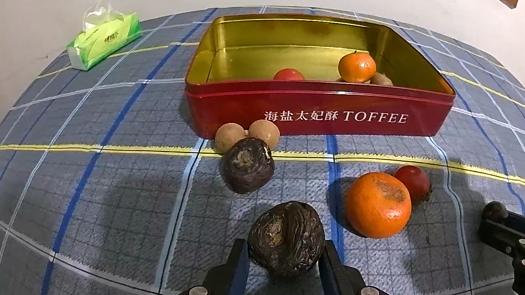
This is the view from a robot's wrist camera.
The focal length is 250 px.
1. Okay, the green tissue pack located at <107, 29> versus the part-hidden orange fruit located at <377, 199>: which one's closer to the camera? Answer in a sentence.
Between the green tissue pack located at <107, 29> and the part-hidden orange fruit located at <377, 199>, the one more in the foreground is the part-hidden orange fruit.
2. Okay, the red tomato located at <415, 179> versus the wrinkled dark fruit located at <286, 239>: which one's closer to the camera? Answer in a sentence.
Between the red tomato located at <415, 179> and the wrinkled dark fruit located at <286, 239>, the one more in the foreground is the wrinkled dark fruit.
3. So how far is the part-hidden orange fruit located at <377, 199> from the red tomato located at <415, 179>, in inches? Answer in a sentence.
The direct distance between the part-hidden orange fruit located at <377, 199> and the red tomato located at <415, 179> works out to 1.6 in.
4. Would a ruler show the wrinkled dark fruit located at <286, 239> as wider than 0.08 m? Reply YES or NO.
NO
